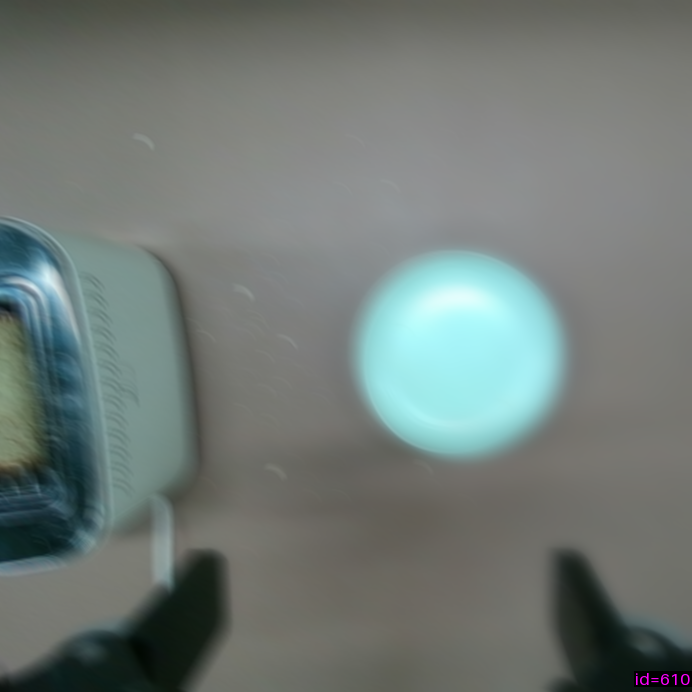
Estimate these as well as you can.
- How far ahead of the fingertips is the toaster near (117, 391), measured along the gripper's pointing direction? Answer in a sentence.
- The forward offset of the toaster near (117, 391) from the gripper's fingertips along the gripper's pointing direction is 26 cm.
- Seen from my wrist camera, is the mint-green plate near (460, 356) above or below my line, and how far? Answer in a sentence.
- Seen from the wrist camera, the mint-green plate near (460, 356) sits off the gripper axis vertically, at 2 cm up.
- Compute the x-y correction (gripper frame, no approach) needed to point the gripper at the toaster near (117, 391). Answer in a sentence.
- To aim the arm at the toaster near (117, 391), jog it 23 cm left and 1 cm up.
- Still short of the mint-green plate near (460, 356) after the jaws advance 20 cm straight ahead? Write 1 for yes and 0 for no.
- 1
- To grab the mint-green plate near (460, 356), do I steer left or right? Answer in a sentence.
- The lateral correction needed for the mint-green plate near (460, 356) is to the right.
